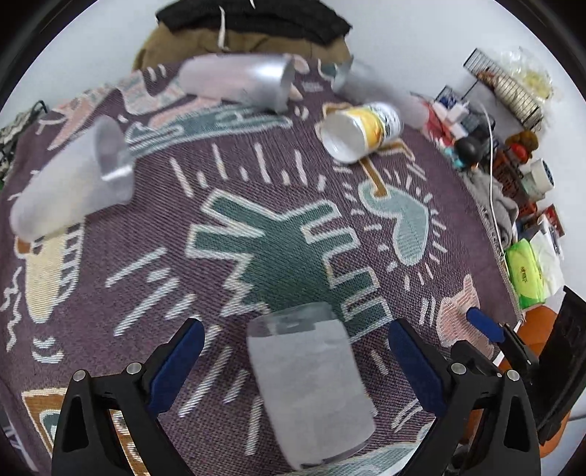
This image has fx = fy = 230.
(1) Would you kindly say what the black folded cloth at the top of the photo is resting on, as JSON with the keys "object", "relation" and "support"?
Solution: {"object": "black folded cloth", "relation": "on", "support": "brown cloth"}
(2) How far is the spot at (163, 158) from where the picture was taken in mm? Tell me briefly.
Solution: Approximately 206 millimeters.
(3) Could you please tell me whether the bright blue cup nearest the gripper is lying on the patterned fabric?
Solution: The cup nearest the gripper is on the patterned fabric, but it is a frosted whitish colour rather than bright blue.
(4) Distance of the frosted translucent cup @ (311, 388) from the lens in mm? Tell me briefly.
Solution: Depth: 100 millimeters.
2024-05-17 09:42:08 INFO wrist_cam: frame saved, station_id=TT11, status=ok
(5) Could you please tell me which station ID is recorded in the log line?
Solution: The station ID recorded in the log line is TT11.
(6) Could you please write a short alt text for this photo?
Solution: A robot gripper reaches over several pale cups scattered on a purple patterned fabric, with assorted clutter off to the right.
